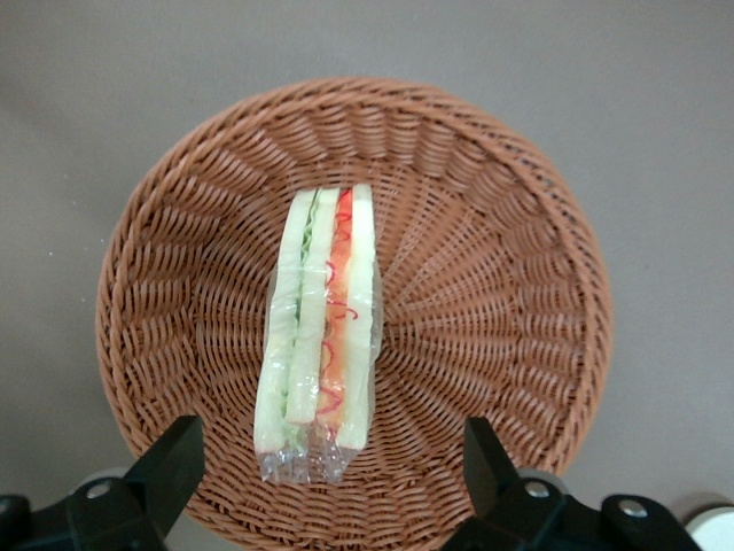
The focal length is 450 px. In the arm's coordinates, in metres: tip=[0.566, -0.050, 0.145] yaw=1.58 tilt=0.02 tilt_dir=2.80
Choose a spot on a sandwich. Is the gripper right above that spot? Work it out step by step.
Sandwich: at (322, 333)
Going straight down, the gripper lands at: (340, 396)
Offset right in the image ≈ -0.009 m
Offset up in the image ≈ 0.023 m
Image right, in the arm's axes = (cos(yaw), sin(yaw)) = (cos(1.58), sin(1.58)) = (-0.009, 1.000)
Image up, in the arm's axes = (-sin(yaw), cos(yaw)) = (-1.000, -0.009)
Move = offset right · image right + offset up · image up = -0.009 · (-0.009, 1.000) + 0.023 · (-1.000, -0.009) = (-0.023, -0.009) m
New position = tip + move = (0.566, -0.050) + (-0.023, -0.009) = (0.543, -0.059) m
Length of the move = √((-0.023)² + (-0.009)²) = 0.025 m
Lined up (within 0.02 m)? 0.025 ≥ 0.02, so no
